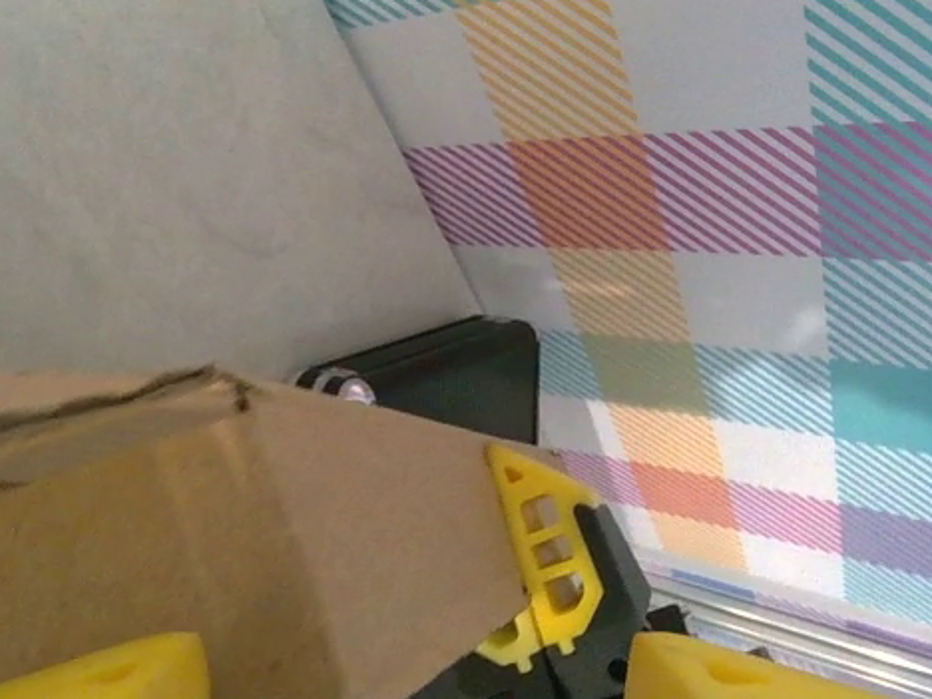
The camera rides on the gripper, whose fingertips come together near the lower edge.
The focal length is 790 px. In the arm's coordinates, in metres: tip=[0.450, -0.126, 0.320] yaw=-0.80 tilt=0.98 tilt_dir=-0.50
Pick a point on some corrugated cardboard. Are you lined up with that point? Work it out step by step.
Corrugated cardboard: at (40, 520)
Going straight down, the gripper lands at: (346, 646)
Error right in the picture ≈ -0.021 m
Error up in the picture ≈ 0.017 m
Picture right, in the arm's axes = (cos(yaw), sin(yaw)) = (cos(-0.80), sin(-0.80)) = (0.697, -0.717)
Picture up, in the arm's axes = (-sin(yaw), cos(yaw)) = (0.717, 0.697)
Move = error right · picture right + error up · picture up = -0.021 · (0.697, -0.717) + 0.017 · (0.717, 0.697) = (-0.002, 0.027) m
New position = tip + move = (0.450, -0.126) + (-0.002, 0.027) = (0.448, -0.099) m
Length of the move = √((-0.002)² + 0.027²) = 0.027 m
Lined up (within 0.02 m)? 0.027 ≥ 0.02, so no
